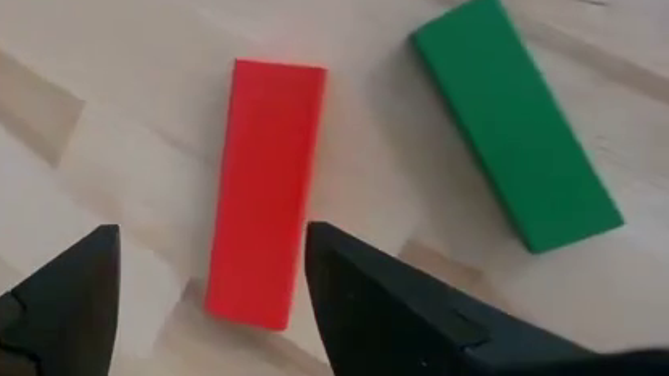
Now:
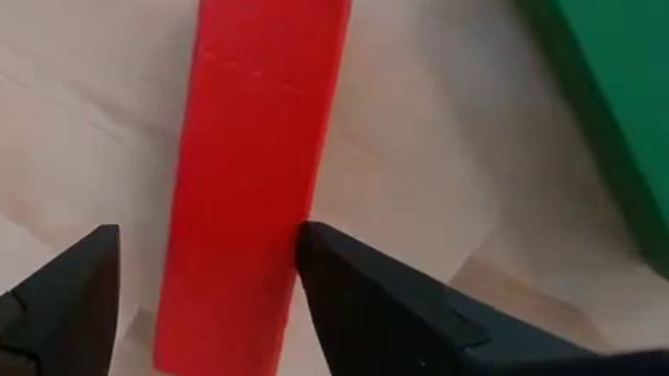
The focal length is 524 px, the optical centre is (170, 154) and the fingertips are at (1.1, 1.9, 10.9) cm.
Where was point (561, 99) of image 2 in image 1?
[458, 136]
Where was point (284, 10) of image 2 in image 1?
[281, 80]
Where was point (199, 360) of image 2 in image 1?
[233, 305]
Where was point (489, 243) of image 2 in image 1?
[420, 228]
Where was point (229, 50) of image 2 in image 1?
[249, 105]
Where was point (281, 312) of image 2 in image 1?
[291, 271]
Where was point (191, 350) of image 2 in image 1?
[228, 298]
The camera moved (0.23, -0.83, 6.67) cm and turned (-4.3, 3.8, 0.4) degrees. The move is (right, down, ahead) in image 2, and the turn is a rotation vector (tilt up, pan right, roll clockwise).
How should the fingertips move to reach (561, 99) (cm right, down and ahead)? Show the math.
Match in image 1: (458, 136)
Lens distortion: small
Corrected for the turn = (458, 136) rotated by (4.3, -3.8, -0.4) degrees = (415, 96)
Parallax in x = 415 − 561 = -146 px
Pixels from centre = 415 − 170 = 245 px
Depth = (focal length × move right − pixels from centre × move ahead) ÷ parallax = (524 × 0.23 − 245 × 6.67) ÷ (-146) = (120.52 − 1634.15) ÷ (-146) = -1513.63 ÷ (-146) = 10.4 cm
Right of the camera = (x − centre x) × depth ÷ focal length = (561 − 170) × 10.4 ÷ 524 = 7.8 cm
Down from the camera = (y − centre y) × depth ÷ focal length = (99 − 154) × 10.4 ÷ 524 = -1.1 cm
Offset = (right, down, depth) − fingertips = (7.8, -1.1, 10.4) − (1.1, 1.9, 10.9) = (6.7, -3.0, -0.5) cm
Between the fingers? no
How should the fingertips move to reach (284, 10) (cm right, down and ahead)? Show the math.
Match in image 1: (281, 80)
Lens distortion: small
Corrected for the turn = (281, 80) rotated by (4.3, -3.8, -0.4) degrees = (246, 40)
Parallax in x = 246 − 284 = -38 px
Pixels from centre = 246 − 170 = 76 px
Depth = (focal length × move right − pixels from centre × move ahead) ÷ parallax = (524 × 0.23 − 76 × 6.67) ÷ (-38) = (120.52 − 506.92) ÷ (-38) = -386.4 ÷ (-38) = 10.2 cm
Right of the camera = (x − centre x) × depth ÷ focal length = (284 − 170) × 10.2 ÷ 524 = 2.2 cm
Down from the camera = (y − centre y) × depth ÷ focal length = (10 − 154) × 10.2 ÷ 524 = -2.8 cm
Offset = (right, down, depth) − fingertips = (2.2, -2.8, 10.2) − (1.1, 1.9, 10.9) = (1.1, -4.7, -0.7) cm
Between the fingers? no
